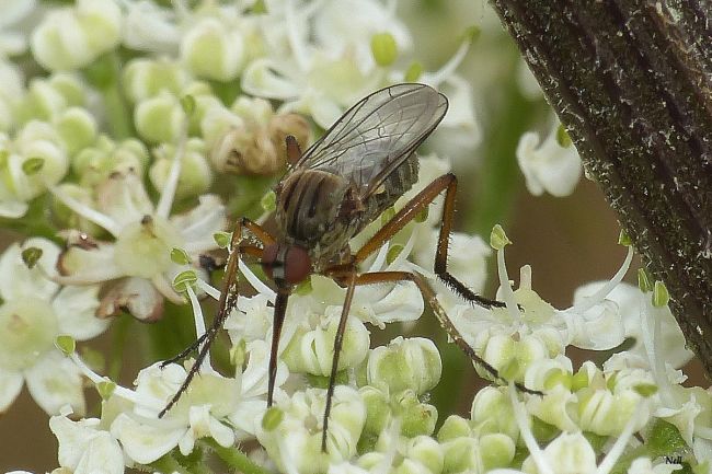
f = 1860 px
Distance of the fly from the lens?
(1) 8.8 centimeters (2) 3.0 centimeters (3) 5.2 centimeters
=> 3
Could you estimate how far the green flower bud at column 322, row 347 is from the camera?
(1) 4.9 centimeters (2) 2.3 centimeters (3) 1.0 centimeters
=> 1
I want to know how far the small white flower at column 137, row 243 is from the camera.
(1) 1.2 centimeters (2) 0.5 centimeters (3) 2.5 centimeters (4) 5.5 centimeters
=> 4
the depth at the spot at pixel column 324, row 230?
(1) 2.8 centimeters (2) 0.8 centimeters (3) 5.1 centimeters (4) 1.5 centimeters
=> 3
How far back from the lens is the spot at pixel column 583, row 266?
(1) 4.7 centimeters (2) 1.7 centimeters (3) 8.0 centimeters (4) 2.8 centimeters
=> 3
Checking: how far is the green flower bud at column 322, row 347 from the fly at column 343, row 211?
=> 0.5 centimeters.
